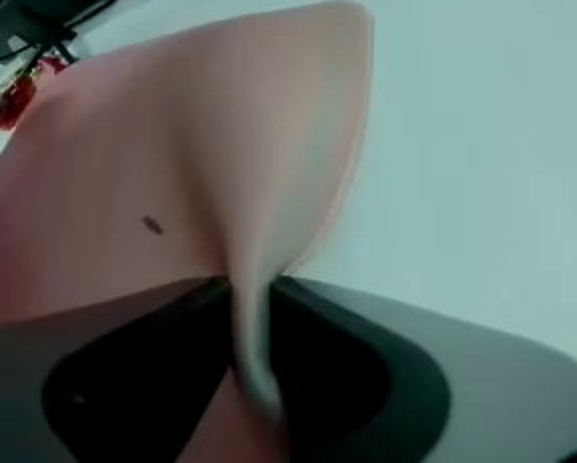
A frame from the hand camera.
Can you tell how far the spot at pixel [13, 85] is from the camera? Answer in a sentence. -> Its depth is about 30.3 cm.
In three-dimensional space, how far apart are the spot at pixel [171, 19] and the spot at pixel [31, 99]? Answer in a sentence. -> They're about 23.8 cm apart.
Depth to the spot at pixel [171, 19], please. Tell me briefly. -> About 23.0 cm.
Is the gap between the camera and the spot at pixel [529, 158] smaller than 22 cm? True or false? -> True
Between the spot at pixel [111, 45] and the spot at pixel [55, 69], what's the distance? Tell me briefly. -> Just about 11.2 cm.
How much farther away does the spot at pixel [33, 41] sit than the spot at pixel [31, 99]? Tell me briefly. -> 4.6 cm farther.
The spot at pixel [111, 45] is less than 62 cm from camera, true? True or false? -> True
